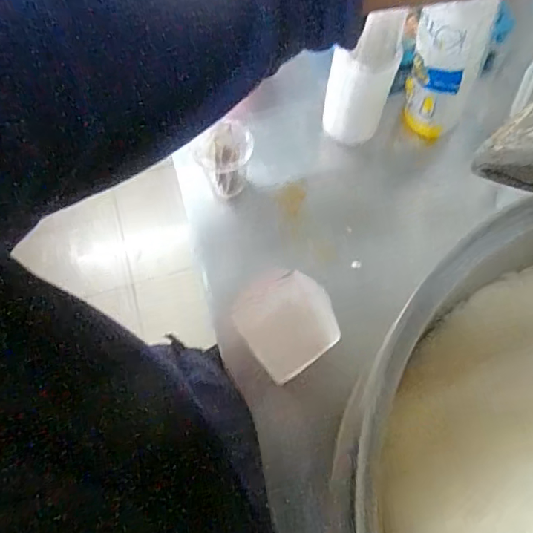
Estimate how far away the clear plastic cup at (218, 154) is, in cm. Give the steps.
Opposite edges: (224, 119), (224, 199)
True size ≈ 11.7 cm
Size in the image = 199 - 119 = 80 px
Focal length ≈ 510 px
Depth = focal length · true size / size in the image = 510 · 11.7 / 80 = 74.6 cm
